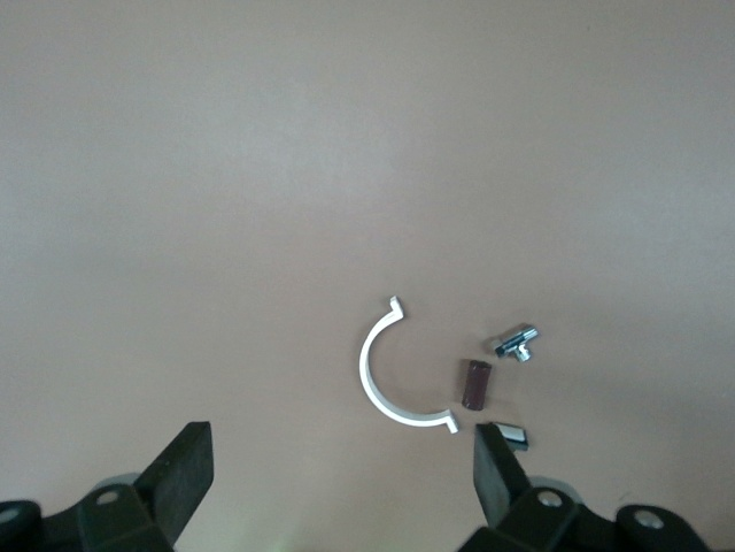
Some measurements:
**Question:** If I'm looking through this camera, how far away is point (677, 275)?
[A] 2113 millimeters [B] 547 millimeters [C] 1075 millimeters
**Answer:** B

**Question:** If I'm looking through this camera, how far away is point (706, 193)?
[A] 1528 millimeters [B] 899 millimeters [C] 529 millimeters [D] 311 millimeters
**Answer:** C

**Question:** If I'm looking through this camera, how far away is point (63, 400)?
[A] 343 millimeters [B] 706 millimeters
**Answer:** B

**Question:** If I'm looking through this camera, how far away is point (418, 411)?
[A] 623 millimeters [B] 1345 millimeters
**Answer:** A

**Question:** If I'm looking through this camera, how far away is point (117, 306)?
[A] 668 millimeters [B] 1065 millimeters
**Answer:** A

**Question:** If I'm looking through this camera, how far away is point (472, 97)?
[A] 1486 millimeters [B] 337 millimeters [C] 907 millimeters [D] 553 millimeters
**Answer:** D

